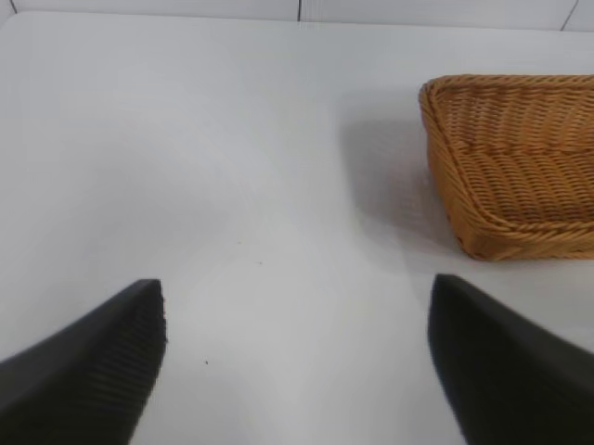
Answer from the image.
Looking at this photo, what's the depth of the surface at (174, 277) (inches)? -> The depth is 16.3 in.
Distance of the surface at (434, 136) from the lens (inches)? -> About 17.2 in from the camera.
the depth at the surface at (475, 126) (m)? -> Close to 0.512 m.
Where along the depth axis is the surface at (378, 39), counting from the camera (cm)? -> Looks like 68.1 cm.
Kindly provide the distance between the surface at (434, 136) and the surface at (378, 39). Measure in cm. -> It comes to 30.0 cm.
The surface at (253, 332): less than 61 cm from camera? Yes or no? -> Yes.
